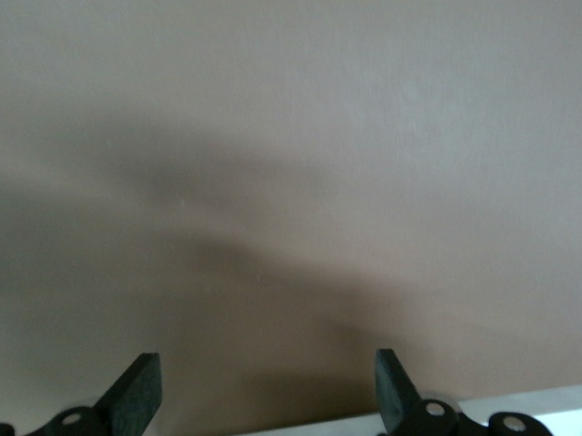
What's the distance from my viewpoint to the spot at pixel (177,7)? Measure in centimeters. 22.5
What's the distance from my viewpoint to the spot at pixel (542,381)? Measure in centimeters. 28.7
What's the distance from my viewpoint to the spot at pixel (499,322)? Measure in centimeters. 27.5
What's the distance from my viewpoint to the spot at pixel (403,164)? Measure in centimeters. 24.7
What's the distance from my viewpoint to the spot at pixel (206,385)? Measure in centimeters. 29.2
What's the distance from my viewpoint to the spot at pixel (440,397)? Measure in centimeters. 29.2
